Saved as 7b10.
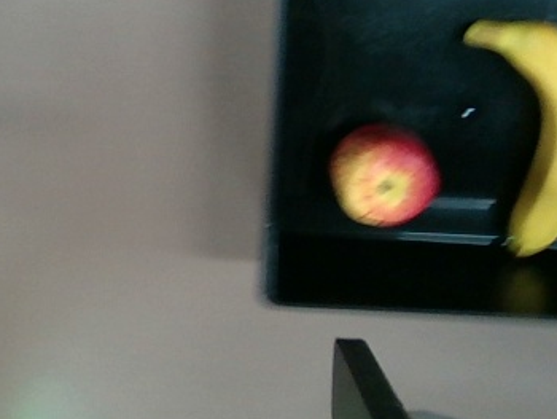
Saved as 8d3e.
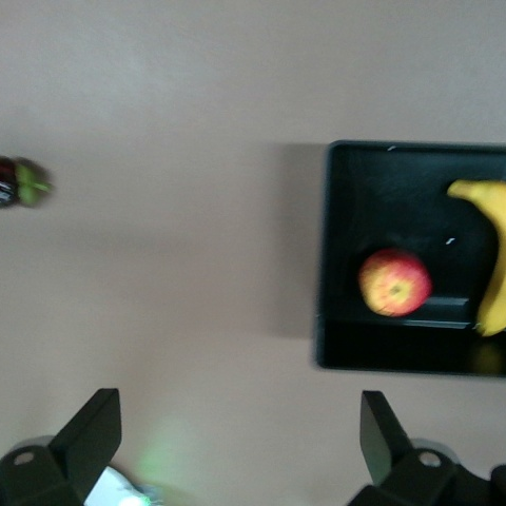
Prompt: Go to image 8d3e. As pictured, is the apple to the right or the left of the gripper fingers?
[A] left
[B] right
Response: [B] right

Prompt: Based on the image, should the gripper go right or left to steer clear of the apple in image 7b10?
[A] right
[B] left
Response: [B] left

